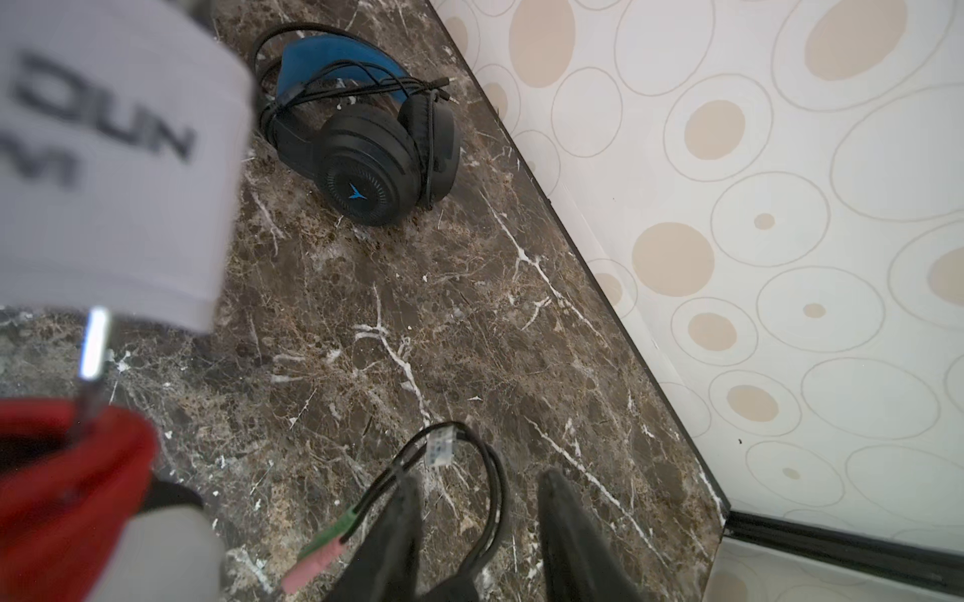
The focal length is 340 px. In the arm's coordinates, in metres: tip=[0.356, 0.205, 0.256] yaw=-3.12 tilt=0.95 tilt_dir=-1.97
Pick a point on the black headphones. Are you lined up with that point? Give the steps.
Black headphones: pixel (364, 172)
Going straight down, the gripper lands at: (338, 454)
Offset right in the picture ≈ -0.019 m, ignoring height (the point only appears right of the landing spot because of the viewpoint)
Offset up in the picture ≈ 0.211 m
Picture right, in the arm's axes = (cos(yaw), sin(yaw)) = (cos(-3.12), sin(-3.12)) = (-1.000, -0.022)
Picture up, in the arm's axes = (-sin(yaw), cos(yaw)) = (0.022, -1.000)
Move = offset right × picture right + offset up × picture up = -0.019 × (-1.000, -0.022) + 0.211 × (0.022, -1.000) = (0.024, -0.211) m
Target = tip + move = (0.356, 0.205) + (0.024, -0.211) = (0.380, -0.006) m
Distance to move = √(0.024² + (-0.211)²) = 0.212 m
Lined up (within 0.02 m)? 0.212 ≥ 0.02, so no
